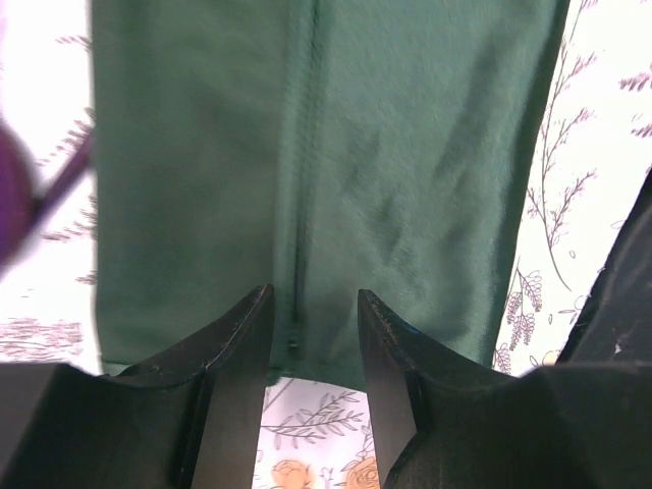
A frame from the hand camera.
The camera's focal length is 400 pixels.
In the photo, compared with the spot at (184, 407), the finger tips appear higher.
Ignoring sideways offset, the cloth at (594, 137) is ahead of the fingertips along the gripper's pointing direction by 5.3 centimetres.
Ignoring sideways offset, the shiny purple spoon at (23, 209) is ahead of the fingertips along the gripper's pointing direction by 2.0 centimetres.
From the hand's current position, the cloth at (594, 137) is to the right.
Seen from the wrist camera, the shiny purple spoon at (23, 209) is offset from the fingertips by 10.5 centimetres to the left.
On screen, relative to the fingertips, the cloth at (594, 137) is higher.
